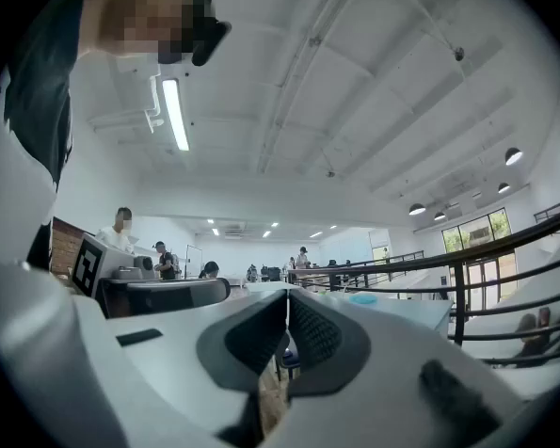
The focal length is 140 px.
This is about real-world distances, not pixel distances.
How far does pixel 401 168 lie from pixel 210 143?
554.3cm

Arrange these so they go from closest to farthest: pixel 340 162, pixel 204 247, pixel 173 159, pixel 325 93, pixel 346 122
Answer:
pixel 325 93 < pixel 346 122 < pixel 173 159 < pixel 340 162 < pixel 204 247

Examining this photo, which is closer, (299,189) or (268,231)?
(299,189)

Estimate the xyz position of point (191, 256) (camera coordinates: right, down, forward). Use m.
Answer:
(-2.747, 1.009, 3.997)

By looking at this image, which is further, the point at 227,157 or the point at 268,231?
the point at 268,231

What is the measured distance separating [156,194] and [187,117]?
75.52 inches

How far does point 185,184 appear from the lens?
3.037 metres

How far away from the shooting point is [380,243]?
201.91 inches

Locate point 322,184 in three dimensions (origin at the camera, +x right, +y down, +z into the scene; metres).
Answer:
(1.335, -1.270, 4.270)

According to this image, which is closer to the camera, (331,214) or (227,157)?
(227,157)

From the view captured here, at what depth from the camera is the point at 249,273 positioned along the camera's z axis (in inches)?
239.85

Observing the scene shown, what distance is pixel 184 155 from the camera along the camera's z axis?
2.646 m

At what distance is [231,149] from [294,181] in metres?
1.908

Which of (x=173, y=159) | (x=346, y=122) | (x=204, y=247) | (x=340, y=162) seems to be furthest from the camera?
(x=204, y=247)

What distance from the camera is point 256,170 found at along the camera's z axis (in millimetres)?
3514

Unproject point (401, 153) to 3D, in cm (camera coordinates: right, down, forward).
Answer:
(352.5, -205.3, 306.7)

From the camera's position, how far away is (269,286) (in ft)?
8.057

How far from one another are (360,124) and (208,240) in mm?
6858

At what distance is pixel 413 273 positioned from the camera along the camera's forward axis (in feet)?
15.587

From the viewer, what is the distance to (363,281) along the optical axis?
4483 mm

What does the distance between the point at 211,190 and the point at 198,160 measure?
0.864 metres

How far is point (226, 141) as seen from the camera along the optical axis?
270.0 cm

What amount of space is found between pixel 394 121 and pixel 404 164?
1.882 meters
